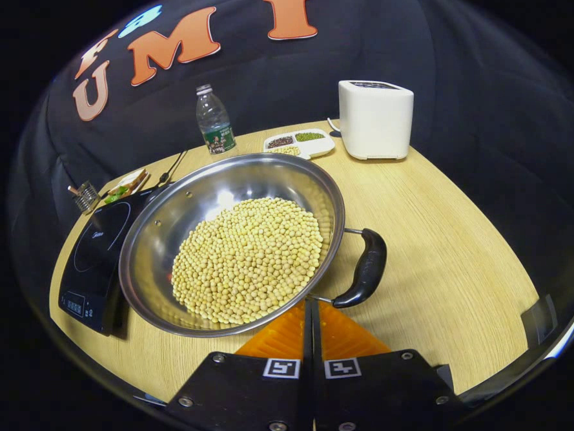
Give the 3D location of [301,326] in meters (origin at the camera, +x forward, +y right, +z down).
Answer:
(0.103, 0.006, 0.072)

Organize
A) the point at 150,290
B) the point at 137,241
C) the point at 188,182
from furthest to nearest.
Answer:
the point at 188,182
the point at 137,241
the point at 150,290

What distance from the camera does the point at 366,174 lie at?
0.32m

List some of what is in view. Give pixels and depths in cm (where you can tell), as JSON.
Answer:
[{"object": "wide steel pot", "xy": [231, 235], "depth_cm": 25.1}, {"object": "black induction cooktop", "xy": [93, 255]}]

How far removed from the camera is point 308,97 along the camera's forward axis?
58.7 cm

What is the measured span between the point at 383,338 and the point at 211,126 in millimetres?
433

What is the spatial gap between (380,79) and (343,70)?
0.459 ft

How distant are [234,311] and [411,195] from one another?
28.2cm

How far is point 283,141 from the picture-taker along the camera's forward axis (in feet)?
1.55

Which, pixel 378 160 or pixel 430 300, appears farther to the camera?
pixel 378 160

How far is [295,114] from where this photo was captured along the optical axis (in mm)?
633

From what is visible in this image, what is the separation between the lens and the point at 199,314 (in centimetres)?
17.6

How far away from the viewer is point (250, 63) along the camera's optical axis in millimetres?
482

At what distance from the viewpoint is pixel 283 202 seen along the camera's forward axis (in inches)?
10.60

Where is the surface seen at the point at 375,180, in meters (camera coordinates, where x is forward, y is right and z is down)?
(0.305, 0.140, -0.064)

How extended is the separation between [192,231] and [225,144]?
0.21 meters

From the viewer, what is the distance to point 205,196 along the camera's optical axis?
0.948 feet

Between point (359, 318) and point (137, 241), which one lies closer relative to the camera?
point (359, 318)
